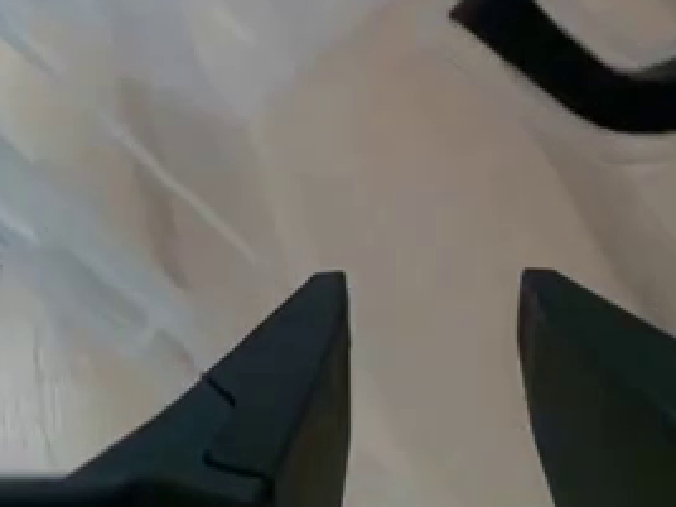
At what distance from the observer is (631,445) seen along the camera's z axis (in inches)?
2.89

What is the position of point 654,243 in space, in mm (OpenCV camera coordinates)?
(68, -2, 175)

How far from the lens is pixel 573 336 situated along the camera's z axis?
8.4cm

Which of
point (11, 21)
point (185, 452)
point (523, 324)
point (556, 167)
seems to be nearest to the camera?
point (185, 452)

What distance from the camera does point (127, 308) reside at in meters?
0.257

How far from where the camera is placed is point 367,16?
0.236 metres

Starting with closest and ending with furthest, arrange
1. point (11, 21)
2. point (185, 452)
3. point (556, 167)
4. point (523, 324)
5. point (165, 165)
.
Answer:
point (185, 452), point (523, 324), point (556, 167), point (165, 165), point (11, 21)

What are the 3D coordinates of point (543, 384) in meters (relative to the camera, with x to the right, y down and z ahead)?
(0.023, 0.015, 0.094)

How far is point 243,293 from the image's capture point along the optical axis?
0.234 metres

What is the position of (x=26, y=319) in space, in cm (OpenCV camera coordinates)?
(-10.6, 2.2, 28.3)

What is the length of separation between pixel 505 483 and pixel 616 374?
0.367ft

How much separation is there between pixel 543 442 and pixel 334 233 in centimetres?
13.2

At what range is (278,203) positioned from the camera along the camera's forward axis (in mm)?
236

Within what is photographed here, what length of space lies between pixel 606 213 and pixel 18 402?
19.6 centimetres

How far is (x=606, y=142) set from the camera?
0.613 feet

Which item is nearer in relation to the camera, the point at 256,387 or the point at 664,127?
the point at 256,387

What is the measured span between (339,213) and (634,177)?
0.257ft

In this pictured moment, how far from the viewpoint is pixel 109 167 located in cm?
28.1

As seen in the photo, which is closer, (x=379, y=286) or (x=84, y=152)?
(x=379, y=286)

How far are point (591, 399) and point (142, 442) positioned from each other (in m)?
0.043

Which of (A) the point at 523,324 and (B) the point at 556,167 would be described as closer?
(A) the point at 523,324

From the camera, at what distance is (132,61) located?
0.290m

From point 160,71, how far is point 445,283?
0.138 metres
